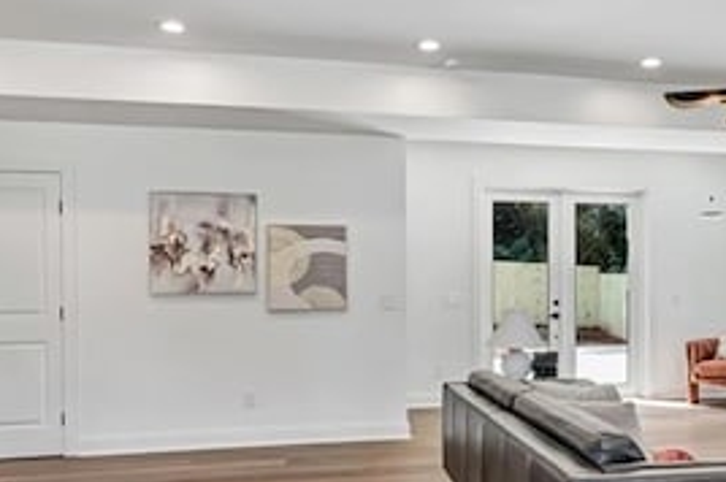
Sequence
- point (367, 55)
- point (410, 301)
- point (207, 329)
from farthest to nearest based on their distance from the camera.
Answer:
point (410, 301)
point (207, 329)
point (367, 55)

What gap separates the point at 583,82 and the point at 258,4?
7.64ft

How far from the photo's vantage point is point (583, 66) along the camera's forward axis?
5260 mm

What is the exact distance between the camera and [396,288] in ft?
20.7

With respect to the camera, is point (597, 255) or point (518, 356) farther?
point (597, 255)

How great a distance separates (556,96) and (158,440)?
12.0 ft

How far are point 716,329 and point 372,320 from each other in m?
4.08

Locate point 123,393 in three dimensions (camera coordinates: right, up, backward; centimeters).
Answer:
(-165, -110, -602)

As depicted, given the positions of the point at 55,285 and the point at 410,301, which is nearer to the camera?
the point at 55,285

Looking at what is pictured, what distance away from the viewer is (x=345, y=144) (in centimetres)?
627

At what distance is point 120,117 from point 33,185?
2.64 feet

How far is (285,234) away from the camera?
20.3 ft

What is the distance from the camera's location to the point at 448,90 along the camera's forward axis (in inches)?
214

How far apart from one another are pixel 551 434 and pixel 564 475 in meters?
0.44

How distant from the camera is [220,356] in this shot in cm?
613

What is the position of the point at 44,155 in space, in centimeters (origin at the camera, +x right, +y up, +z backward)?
(-211, 55, -599)

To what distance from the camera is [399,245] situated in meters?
6.30

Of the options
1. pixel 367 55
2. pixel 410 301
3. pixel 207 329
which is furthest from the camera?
pixel 410 301

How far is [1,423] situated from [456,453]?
356cm

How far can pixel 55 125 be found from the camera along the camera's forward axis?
6.01 metres

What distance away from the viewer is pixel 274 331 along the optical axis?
6.19 meters

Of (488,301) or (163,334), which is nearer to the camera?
(163,334)

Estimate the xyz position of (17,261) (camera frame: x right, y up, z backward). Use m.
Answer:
(-2.29, -0.16, -5.96)
